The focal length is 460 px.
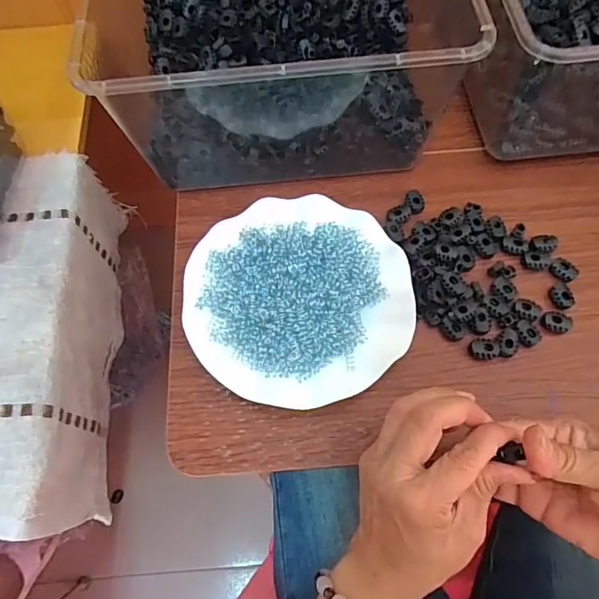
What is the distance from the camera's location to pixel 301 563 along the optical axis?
0.41m

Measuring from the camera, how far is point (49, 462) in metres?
0.39

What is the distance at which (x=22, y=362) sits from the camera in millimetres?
406

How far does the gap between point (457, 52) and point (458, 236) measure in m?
0.15

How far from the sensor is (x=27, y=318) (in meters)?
0.42

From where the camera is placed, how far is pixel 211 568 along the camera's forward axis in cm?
85.6

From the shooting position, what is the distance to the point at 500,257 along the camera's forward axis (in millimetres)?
403

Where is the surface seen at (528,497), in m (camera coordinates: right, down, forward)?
(0.153, 0.132, 0.307)

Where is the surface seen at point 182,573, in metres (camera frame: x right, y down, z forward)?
(-0.210, 0.494, 0.830)

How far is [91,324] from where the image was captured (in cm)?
49.2

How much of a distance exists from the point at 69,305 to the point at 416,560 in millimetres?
377

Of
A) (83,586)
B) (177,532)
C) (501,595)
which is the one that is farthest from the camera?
(177,532)

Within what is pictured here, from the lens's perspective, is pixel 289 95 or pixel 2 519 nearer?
pixel 2 519

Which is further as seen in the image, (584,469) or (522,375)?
(522,375)

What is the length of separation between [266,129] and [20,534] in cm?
40.2

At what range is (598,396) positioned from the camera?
14.06 inches

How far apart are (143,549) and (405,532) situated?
711 mm

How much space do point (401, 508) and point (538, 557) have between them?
0.907ft

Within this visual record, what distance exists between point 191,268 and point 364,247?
0.15 metres

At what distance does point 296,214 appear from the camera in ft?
1.35

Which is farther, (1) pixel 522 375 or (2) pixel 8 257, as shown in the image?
(2) pixel 8 257

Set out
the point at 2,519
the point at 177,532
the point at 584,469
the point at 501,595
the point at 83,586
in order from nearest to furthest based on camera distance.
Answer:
the point at 584,469, the point at 2,519, the point at 501,595, the point at 83,586, the point at 177,532

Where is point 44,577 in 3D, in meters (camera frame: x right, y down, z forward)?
(-0.417, 0.454, 0.752)
